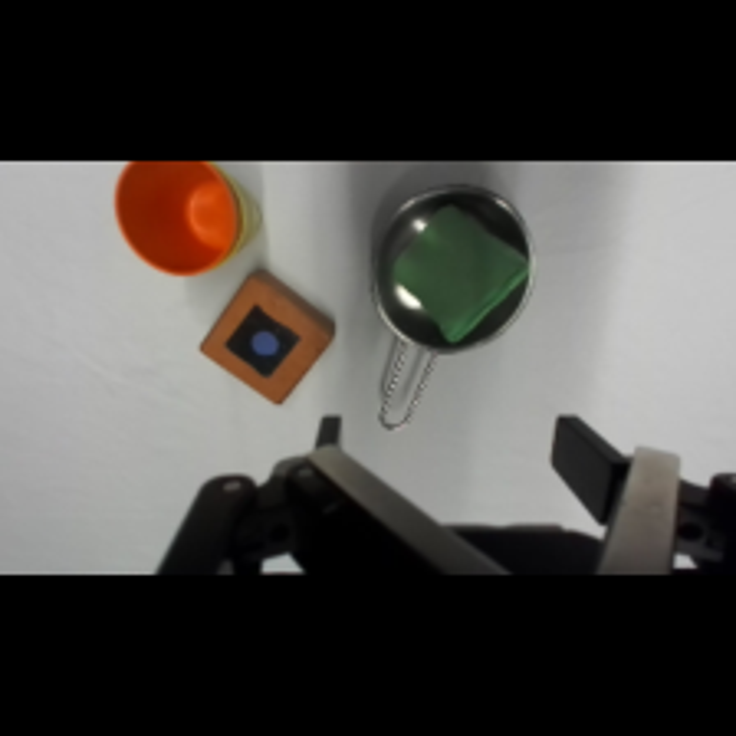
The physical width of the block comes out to 9.2 cm.
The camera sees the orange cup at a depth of 34.4 cm.
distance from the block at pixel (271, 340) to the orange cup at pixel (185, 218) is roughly 12.6 cm
